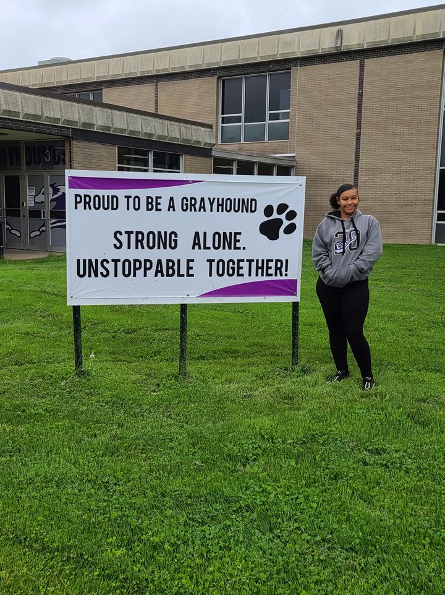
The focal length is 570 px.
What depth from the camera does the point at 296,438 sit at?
3799 mm

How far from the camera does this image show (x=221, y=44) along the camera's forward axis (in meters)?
23.4

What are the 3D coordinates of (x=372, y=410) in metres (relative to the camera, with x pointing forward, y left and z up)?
(4.32, -1.14, -0.86)

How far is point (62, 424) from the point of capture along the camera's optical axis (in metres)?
3.99

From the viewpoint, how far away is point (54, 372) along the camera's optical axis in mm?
5152

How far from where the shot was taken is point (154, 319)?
763 centimetres

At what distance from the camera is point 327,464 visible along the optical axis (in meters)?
3.43

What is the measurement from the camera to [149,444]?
12.2ft

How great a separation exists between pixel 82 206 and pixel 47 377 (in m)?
1.54

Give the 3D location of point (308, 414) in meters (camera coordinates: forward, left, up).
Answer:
(4.25, -0.64, -0.87)

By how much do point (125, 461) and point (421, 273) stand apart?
10.3 metres

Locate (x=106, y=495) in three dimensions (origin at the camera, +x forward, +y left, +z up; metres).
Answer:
(3.06, 0.62, -1.07)

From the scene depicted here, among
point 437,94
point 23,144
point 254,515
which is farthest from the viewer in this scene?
point 437,94

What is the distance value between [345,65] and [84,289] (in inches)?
773

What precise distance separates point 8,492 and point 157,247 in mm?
2584

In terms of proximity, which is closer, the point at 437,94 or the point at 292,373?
the point at 292,373

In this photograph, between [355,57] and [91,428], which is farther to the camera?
[355,57]

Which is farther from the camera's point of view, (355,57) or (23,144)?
(355,57)

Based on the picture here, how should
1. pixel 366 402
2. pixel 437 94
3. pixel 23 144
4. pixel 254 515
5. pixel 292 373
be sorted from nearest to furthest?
1. pixel 254 515
2. pixel 366 402
3. pixel 292 373
4. pixel 23 144
5. pixel 437 94

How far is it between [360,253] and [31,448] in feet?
9.79

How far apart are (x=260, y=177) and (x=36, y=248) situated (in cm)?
1309

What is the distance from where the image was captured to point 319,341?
21.8 feet

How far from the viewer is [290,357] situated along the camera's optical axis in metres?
5.98
